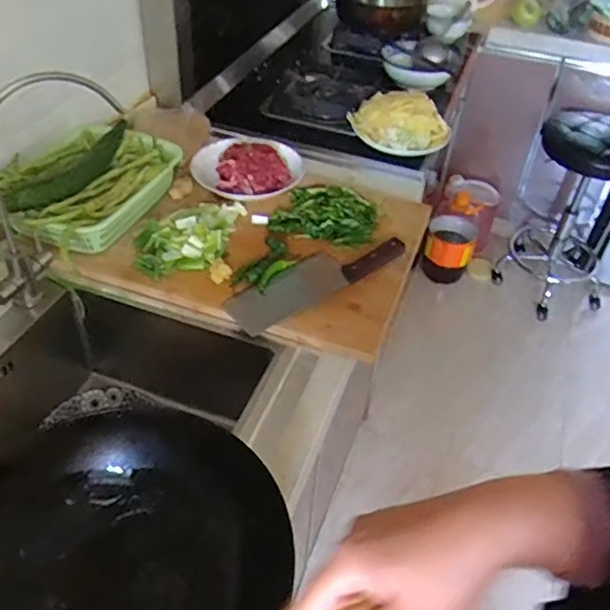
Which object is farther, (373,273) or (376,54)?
(376,54)

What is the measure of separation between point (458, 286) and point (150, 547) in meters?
1.580

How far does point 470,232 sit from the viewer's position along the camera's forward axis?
1922 millimetres

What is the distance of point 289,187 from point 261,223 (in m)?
0.116

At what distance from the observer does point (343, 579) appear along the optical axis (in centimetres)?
35.0

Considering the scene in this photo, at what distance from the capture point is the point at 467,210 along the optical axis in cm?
189.0

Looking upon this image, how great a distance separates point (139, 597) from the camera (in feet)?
1.973

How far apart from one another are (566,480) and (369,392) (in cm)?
129.2

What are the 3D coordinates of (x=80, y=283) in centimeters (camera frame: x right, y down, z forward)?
(-32.5, -3.2, 88.4)

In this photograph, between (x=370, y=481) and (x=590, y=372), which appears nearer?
(x=370, y=481)

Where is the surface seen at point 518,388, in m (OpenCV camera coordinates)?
(0.621, 0.242, 1.775)

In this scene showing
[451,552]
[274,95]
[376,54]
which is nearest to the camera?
[451,552]

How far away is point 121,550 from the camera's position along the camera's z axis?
2.032 feet

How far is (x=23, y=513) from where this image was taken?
1.991ft

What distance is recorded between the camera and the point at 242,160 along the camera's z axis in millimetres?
1021

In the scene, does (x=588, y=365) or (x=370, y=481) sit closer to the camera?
(x=370, y=481)

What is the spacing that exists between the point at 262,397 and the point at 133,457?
0.177 metres

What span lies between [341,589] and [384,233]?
69.3cm

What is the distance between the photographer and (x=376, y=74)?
4.663 feet

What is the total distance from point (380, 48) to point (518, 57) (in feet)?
2.132

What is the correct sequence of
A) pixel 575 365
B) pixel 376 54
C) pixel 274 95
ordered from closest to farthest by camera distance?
pixel 274 95
pixel 376 54
pixel 575 365

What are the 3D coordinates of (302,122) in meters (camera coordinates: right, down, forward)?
(-0.004, -0.387, 1.275)

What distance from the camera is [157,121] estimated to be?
1.151 m
